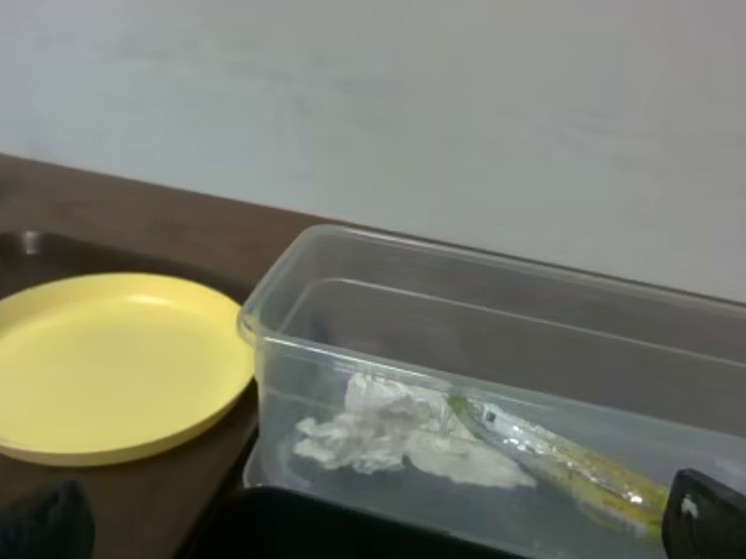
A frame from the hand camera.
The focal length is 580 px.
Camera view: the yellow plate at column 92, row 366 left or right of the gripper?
left
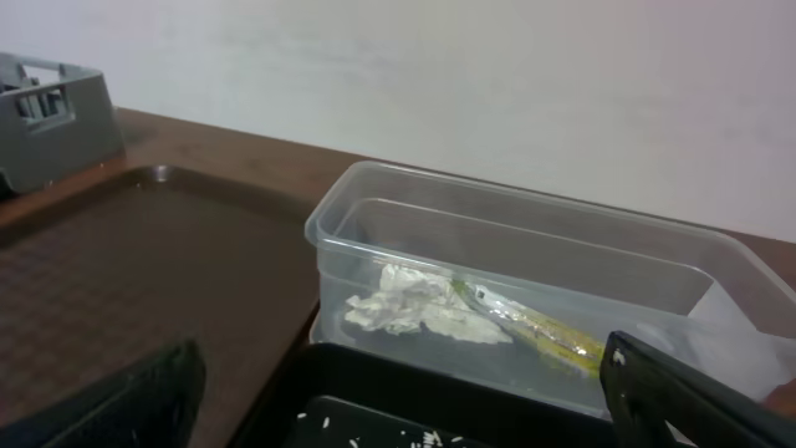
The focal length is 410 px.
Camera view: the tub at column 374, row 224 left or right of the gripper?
left
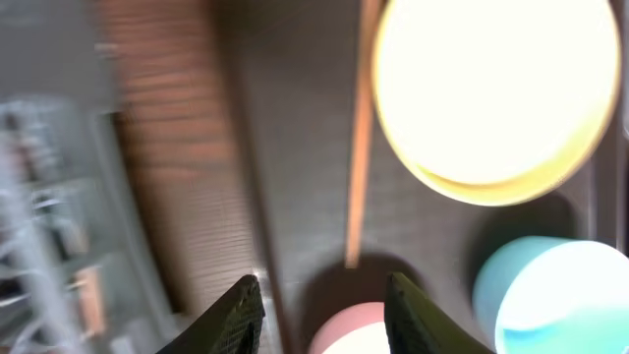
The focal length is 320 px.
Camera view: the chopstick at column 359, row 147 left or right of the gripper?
right
